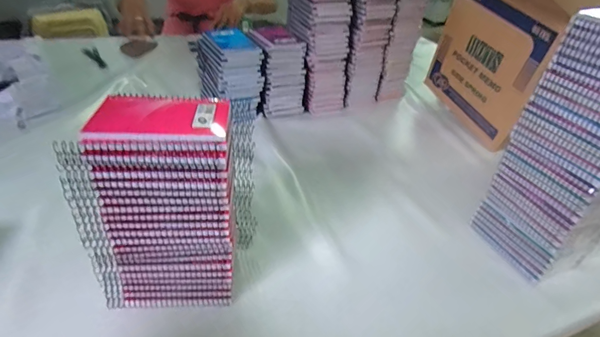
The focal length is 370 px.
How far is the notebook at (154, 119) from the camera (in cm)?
36.6
